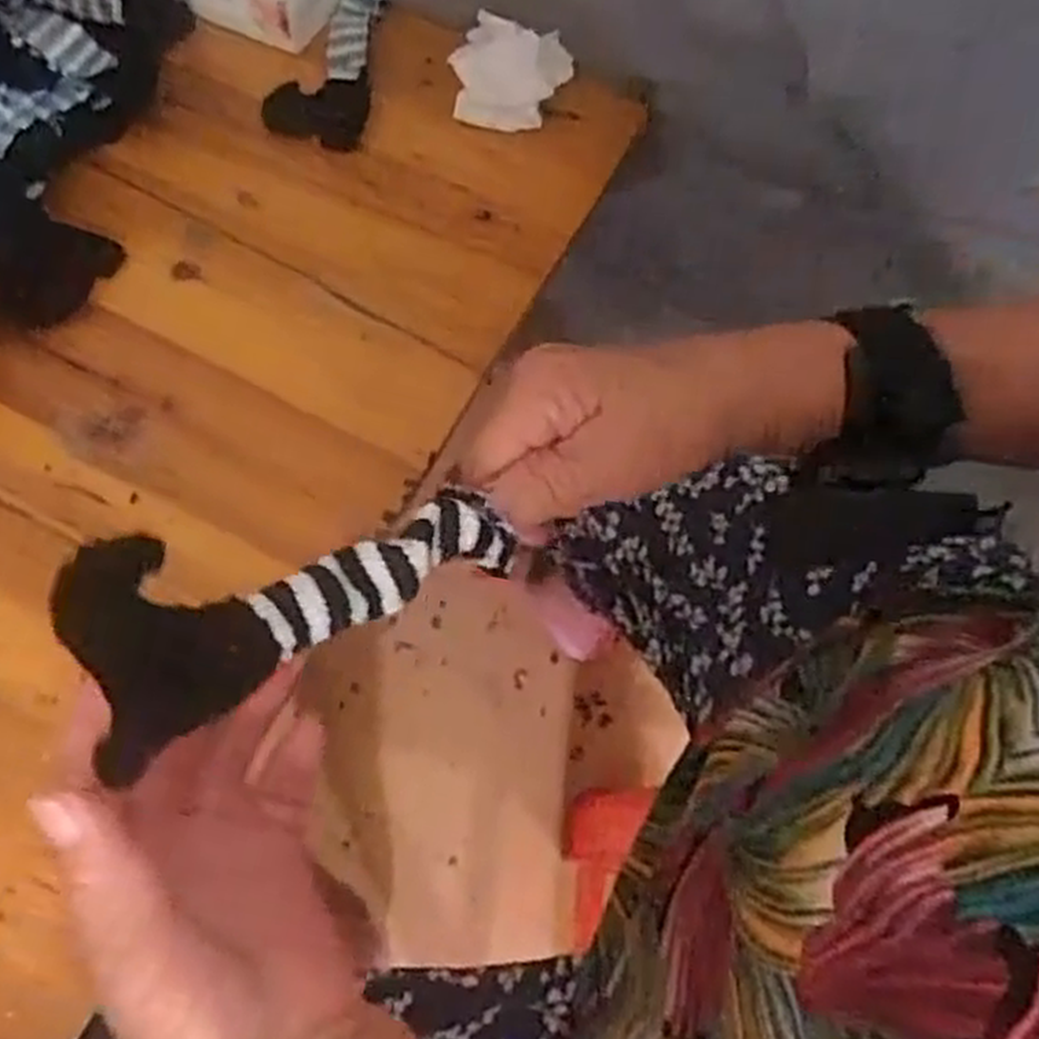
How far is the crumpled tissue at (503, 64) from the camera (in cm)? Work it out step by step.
Edge pixels: (448, 63), (574, 63)
True span ≈ 9.3 cm
Span in the image = 574 − 448 = 126 px
Focal length ≈ 1010 px
Depth = focal length × true span ÷ span in the image = 1010 × 9.3 ÷ 126 = 74.5 cm
